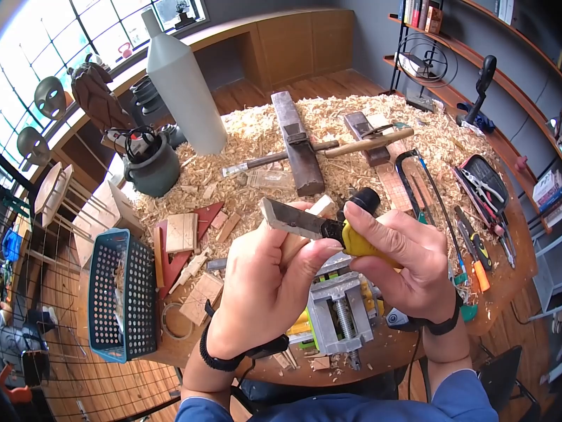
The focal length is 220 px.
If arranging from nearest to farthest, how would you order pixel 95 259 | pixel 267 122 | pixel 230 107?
pixel 95 259 → pixel 267 122 → pixel 230 107

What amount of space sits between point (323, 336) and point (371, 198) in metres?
0.271

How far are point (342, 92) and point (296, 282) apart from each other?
230.3 centimetres

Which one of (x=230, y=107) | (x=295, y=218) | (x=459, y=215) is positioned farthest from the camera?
(x=230, y=107)

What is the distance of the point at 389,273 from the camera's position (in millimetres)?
162

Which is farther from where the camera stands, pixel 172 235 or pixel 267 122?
pixel 267 122

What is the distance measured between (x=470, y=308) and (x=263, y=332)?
0.477 metres

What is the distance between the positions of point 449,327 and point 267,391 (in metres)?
0.437

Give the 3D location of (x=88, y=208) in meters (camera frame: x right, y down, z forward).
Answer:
(-0.559, -0.013, 0.437)

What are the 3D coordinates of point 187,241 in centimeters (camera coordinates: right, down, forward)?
(-20.9, 6.7, 44.9)

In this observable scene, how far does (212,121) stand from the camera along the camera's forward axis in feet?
1.670

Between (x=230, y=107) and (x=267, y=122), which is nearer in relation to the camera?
(x=267, y=122)

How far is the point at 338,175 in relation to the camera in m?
0.489

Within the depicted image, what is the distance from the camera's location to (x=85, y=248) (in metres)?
0.379

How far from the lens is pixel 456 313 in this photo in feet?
0.557

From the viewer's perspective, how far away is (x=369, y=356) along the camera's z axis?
0.330 m

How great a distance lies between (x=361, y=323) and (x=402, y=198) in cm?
30.9

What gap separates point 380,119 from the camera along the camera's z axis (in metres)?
0.585

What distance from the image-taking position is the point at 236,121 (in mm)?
632

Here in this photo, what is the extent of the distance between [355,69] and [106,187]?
2616 millimetres

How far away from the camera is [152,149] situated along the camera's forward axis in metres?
0.441

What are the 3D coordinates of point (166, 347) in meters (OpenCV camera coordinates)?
(-0.260, 0.306, 0.364)

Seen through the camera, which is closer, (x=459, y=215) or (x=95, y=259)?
(x=95, y=259)
